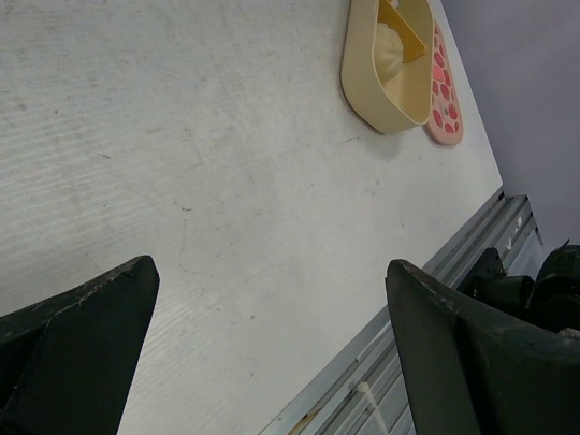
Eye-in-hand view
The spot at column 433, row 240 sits 483 mm from the camera.
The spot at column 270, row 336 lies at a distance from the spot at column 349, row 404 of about 107 mm.
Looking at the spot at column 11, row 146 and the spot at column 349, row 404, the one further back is the spot at column 349, row 404.
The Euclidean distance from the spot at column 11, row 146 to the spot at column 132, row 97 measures 77 mm.
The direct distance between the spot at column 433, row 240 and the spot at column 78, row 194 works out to 381 mm.
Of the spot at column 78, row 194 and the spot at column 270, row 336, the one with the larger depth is the spot at column 270, row 336.
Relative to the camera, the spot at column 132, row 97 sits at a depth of 258 mm.
